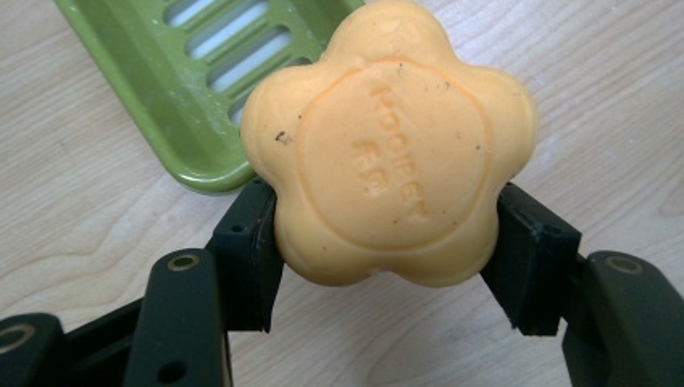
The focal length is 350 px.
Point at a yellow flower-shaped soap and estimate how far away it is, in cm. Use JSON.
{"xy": [391, 129], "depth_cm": 5.8}
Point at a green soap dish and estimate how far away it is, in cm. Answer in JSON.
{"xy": [184, 52], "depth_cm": 15.6}
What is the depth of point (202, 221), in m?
0.162
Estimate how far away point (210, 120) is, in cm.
15.1
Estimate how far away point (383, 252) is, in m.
0.065
